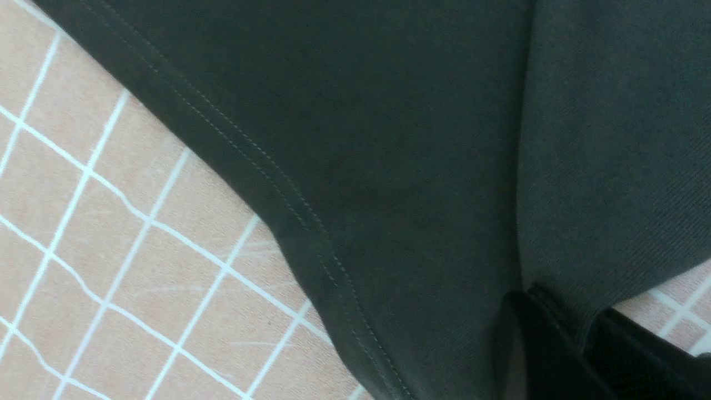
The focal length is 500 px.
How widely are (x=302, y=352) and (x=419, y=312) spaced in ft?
0.18

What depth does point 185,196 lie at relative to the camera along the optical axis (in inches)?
8.67

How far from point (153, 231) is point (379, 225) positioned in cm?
10.1

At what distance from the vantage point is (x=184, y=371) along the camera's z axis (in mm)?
234

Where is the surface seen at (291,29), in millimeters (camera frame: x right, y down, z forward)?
(-27, -73, 207)

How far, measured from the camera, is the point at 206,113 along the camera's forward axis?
22.0cm

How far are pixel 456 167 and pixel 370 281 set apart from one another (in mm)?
62

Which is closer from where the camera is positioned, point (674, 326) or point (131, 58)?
point (674, 326)

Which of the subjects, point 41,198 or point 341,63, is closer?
point 341,63

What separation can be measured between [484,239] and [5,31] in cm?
23.0

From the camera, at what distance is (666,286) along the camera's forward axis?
7.40 inches

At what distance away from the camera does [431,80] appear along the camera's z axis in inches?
7.98

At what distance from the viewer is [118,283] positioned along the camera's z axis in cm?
23.3

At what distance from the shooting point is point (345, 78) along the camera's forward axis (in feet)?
0.69

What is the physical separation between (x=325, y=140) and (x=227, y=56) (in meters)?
0.06

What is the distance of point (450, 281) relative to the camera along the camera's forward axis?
0.693 feet

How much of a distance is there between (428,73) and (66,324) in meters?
0.21

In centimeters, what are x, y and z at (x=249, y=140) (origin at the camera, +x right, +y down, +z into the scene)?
(-4.7, -2.9, 21.8)

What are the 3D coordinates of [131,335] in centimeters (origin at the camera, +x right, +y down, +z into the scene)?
(-10.6, 6.1, 23.7)

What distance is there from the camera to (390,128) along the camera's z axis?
20.9cm
